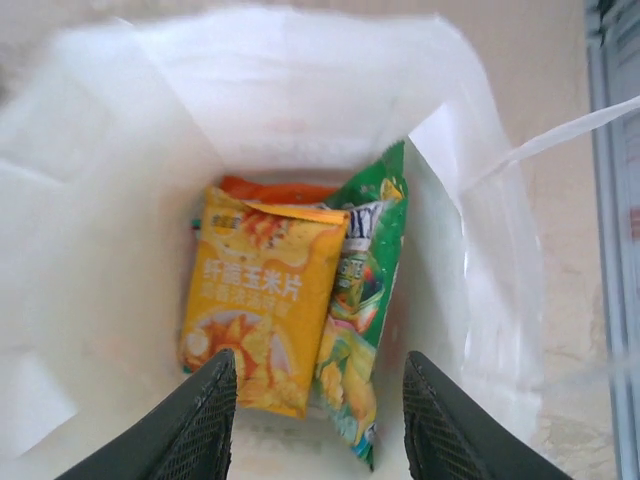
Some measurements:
<question>Please give distance of the bag @ 300,90 from the green packet @ 367,300.
(A) 33.5 cm
(B) 19.1 cm
(C) 10.9 cm</question>
<answer>C</answer>
<question>Checking: how far is the yellow-orange packet @ 262,310 from my camera right now?
(A) 10.4 cm
(B) 27.4 cm
(C) 16.8 cm
(D) 44.6 cm</question>
<answer>B</answer>
<question>Find which of the spot at pixel 582,176 and the green packet @ 367,300 lies farther from the camera.
(A) the green packet @ 367,300
(B) the spot at pixel 582,176</question>
<answer>B</answer>
<question>Which is the far one, the spot at pixel 467,247 or the bag @ 300,90?
(A) the spot at pixel 467,247
(B) the bag @ 300,90</question>
<answer>B</answer>
<question>what depth is the spot at pixel 584,268 at
(A) 3.6 cm
(B) 17.3 cm
(C) 7.9 cm
(D) 38.1 cm</question>
<answer>D</answer>
<question>Could you estimate how far the spot at pixel 555,327 is from the camera?
(A) 11.2 cm
(B) 37.2 cm
(C) 6.1 cm
(D) 20.4 cm</question>
<answer>B</answer>
<question>depth from camera for the spot at pixel 120,210
(A) 5.0 cm
(B) 10.6 cm
(C) 22.3 cm
(D) 47.0 cm</question>
<answer>C</answer>
